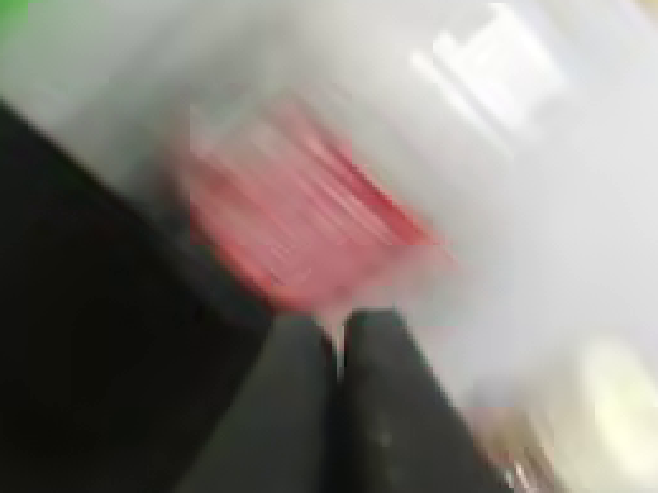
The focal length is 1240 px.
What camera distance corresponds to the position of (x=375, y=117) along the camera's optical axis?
9.86 inches

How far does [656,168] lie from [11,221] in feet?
0.597

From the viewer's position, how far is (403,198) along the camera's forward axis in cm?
25.2

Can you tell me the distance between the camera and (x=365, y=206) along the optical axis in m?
0.252

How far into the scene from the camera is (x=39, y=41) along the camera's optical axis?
0.380 meters

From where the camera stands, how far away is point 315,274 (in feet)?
0.861

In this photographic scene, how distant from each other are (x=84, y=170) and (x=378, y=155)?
150mm

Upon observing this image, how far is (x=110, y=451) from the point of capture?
1.092ft

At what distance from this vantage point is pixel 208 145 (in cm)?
28.2

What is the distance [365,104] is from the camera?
0.820 feet

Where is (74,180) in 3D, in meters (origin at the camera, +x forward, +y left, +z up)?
(0.369, 0.075, 0.020)

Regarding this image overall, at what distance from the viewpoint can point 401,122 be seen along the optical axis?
0.829 feet

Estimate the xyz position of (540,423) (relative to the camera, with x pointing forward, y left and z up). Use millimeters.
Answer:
(276, -47, -39)

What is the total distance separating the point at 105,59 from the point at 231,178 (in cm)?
12.9

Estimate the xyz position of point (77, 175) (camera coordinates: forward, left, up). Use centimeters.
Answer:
(37.1, 7.5, 2.1)
